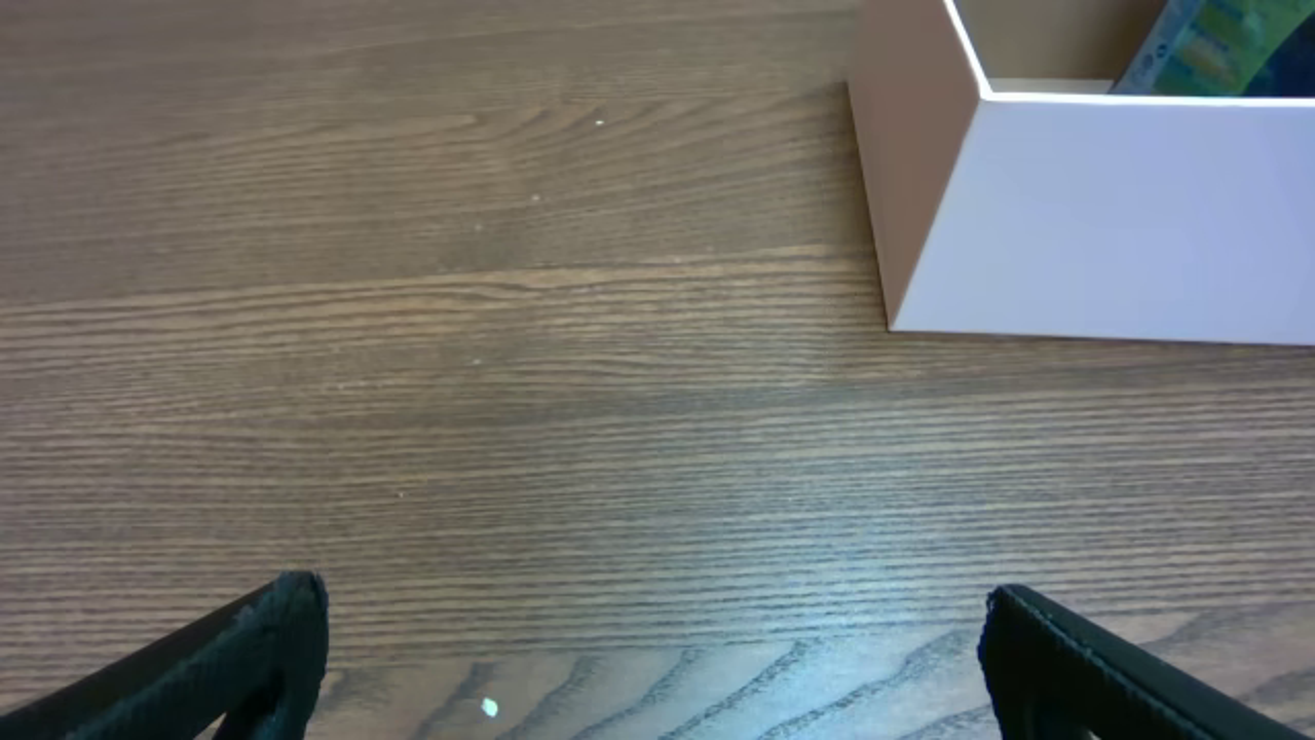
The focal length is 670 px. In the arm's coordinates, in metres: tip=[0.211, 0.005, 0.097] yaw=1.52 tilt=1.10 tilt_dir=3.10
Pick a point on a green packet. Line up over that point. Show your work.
Green packet: at (1229, 48)
Going straight down, the gripper lands at: (664, 732)
Gap right in the image ≈ 0.224 m
Gap up in the image ≈ 0.229 m
Image right, in the arm's axes = (cos(yaw), sin(yaw)) = (cos(1.52), sin(1.52)) = (0.051, 0.999)
Image up, in the arm's axes = (-sin(yaw), cos(yaw)) = (-0.999, 0.051)
Move = gap right × image right + gap up × image up = 0.224 × (0.051, 0.999) + 0.229 × (-0.999, 0.051) = (-0.217, 0.235) m
Target = tip + move = (0.211, 0.005) + (-0.217, 0.235) = (-0.006, 0.240) m
Length of the move = √((-0.217)² + 0.235²) = 0.320 m
Lined up already (within 0.02 m)? 0.320 ≥ 0.02, so no
